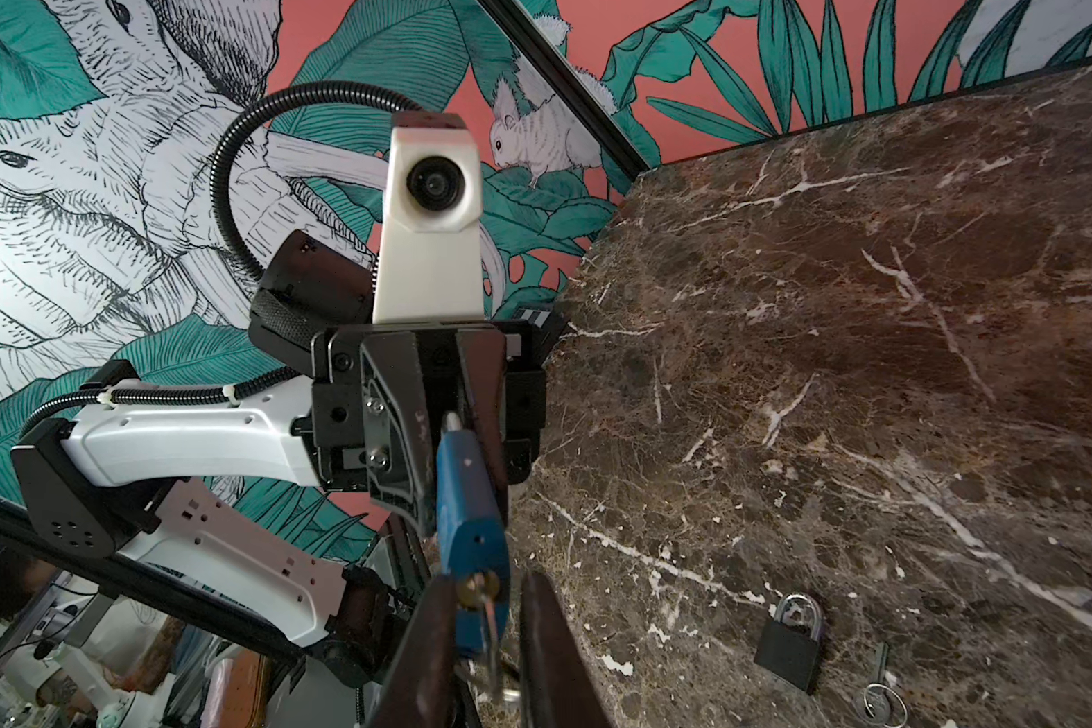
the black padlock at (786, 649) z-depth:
28.7 cm.
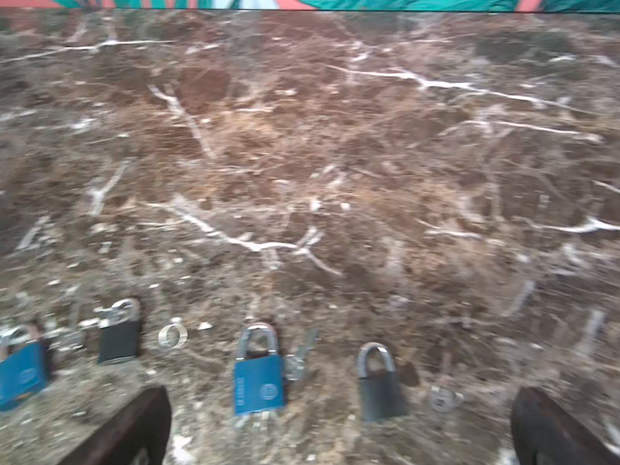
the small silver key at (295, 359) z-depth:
28.0 cm.
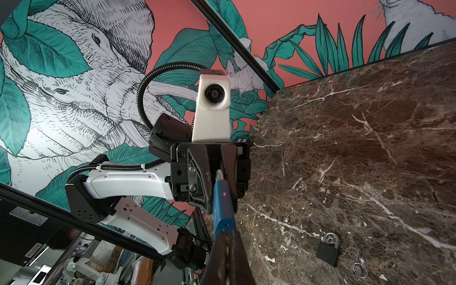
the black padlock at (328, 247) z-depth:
28.7 cm.
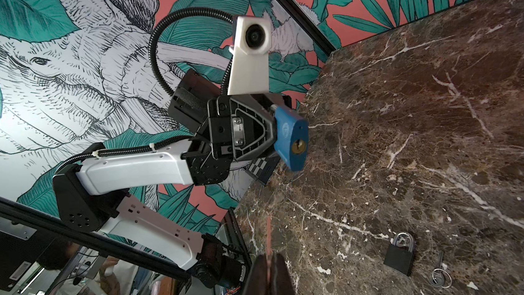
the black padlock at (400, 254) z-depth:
28.0 cm.
